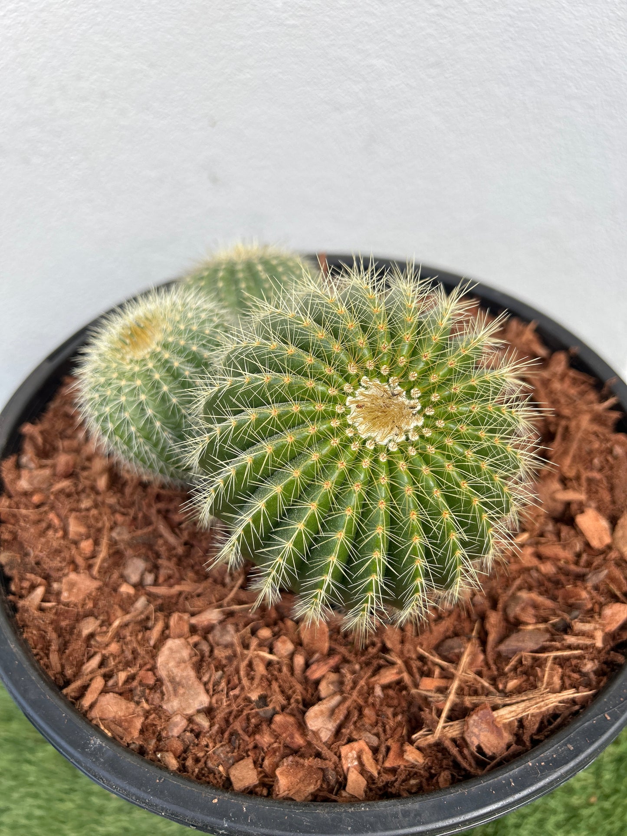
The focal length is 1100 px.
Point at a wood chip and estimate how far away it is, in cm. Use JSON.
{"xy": [180, 679], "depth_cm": 41.7}
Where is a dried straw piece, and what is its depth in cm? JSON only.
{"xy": [505, 713], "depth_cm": 39.8}
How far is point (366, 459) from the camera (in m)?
0.382
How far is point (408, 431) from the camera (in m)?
0.388
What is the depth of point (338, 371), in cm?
40.1
